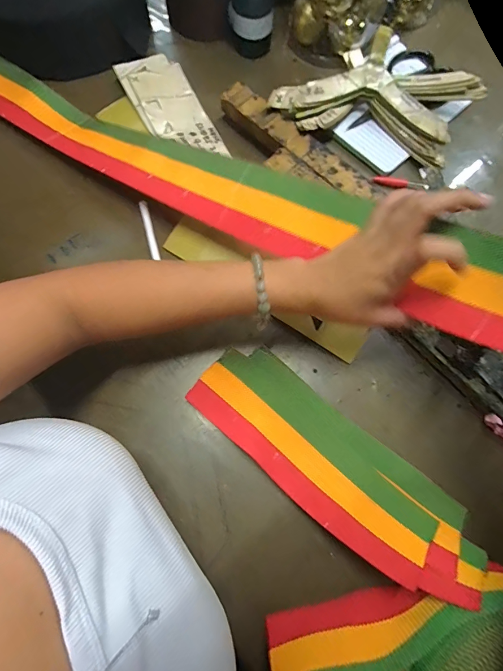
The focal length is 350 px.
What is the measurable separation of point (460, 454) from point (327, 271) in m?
0.26

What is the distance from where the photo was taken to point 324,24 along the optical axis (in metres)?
0.49

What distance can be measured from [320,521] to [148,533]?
0.566 feet

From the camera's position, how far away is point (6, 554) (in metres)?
0.17

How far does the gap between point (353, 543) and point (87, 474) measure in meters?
0.24

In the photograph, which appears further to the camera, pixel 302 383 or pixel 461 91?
pixel 461 91

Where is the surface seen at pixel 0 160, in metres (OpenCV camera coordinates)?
(-0.339, -0.236, 0.473)

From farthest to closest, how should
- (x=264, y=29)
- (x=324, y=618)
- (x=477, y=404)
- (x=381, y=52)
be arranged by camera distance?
(x=264, y=29) > (x=381, y=52) > (x=477, y=404) > (x=324, y=618)

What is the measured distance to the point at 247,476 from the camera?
1.159ft

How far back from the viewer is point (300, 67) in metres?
0.53

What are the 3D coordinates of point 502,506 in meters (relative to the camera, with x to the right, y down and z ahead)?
(0.257, 0.175, 0.357)

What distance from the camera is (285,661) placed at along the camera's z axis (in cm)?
28.9

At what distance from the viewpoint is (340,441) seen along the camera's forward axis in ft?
1.24

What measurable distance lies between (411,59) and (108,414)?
63.9 cm

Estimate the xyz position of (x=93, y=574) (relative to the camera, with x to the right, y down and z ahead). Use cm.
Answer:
(-8.6, 13.0, 19.0)

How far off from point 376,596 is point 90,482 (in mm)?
280

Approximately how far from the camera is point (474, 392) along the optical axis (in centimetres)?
37.9

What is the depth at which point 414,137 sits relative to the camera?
463mm

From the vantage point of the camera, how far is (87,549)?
195 mm

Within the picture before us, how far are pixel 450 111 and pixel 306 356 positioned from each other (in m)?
0.42

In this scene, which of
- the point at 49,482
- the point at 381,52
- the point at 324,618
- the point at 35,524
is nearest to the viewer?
the point at 35,524

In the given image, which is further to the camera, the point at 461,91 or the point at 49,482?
the point at 461,91

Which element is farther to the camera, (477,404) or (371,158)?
(371,158)
